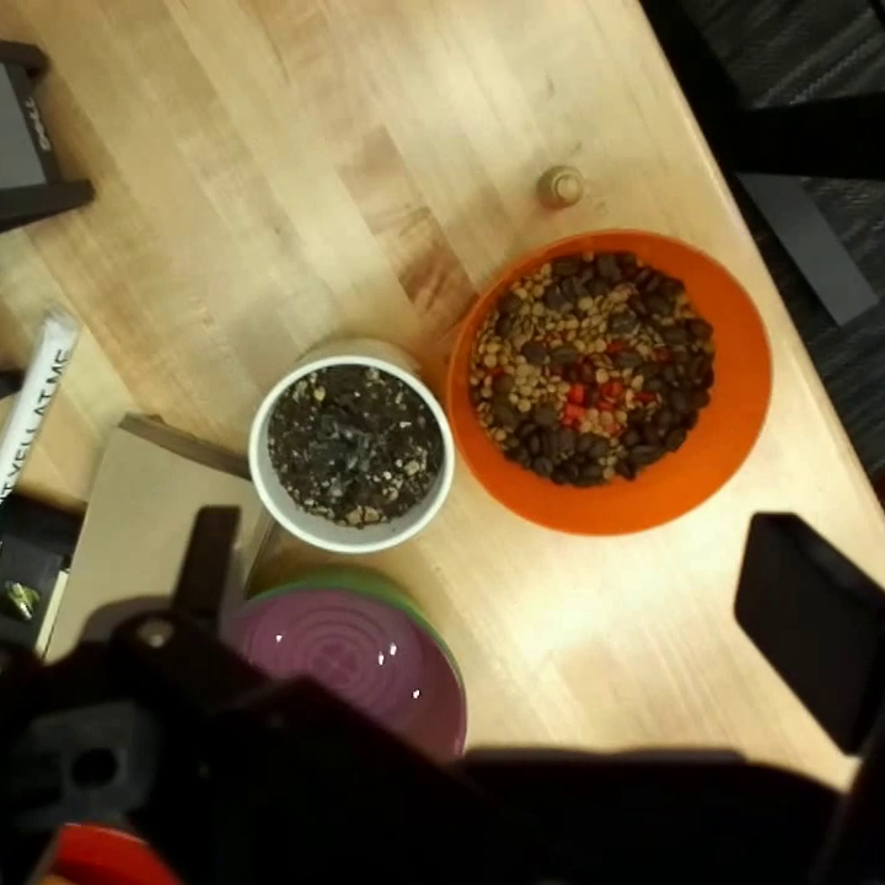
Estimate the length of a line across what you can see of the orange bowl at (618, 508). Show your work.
True size ≈ 12.7 cm
Edge pixels: (452, 424), (767, 340)
Size in the image = √((767 − 452)² + (424 − 340)²) = 326 px
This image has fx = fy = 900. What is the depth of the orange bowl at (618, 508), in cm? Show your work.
Distance = focal length × true size / size in the image = 900 × 12.7 / 326 = 35.1 cm
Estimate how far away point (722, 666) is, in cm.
42.2
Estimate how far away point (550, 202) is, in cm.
36.6
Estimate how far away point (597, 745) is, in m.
0.441
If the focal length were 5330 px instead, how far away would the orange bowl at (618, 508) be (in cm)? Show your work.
Distance = focal length × true size / size in the image = 5330 × 12.7 / 326 = 207.6 cm
